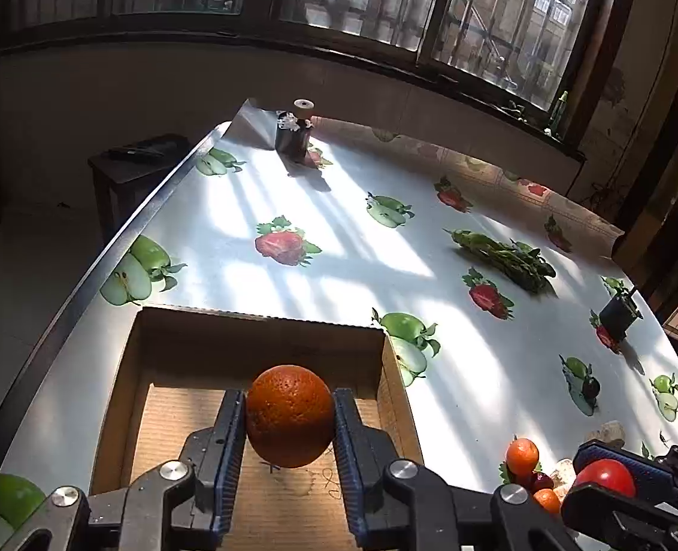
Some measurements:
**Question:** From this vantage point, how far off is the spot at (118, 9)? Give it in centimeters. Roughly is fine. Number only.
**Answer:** 102

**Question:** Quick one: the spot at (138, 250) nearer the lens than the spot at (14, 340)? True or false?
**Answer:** true

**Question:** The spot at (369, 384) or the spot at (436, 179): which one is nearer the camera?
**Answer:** spot at (369, 384)

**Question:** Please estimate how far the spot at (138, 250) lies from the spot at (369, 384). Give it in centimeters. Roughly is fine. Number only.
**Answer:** 25

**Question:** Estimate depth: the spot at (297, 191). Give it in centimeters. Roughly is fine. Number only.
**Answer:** 52

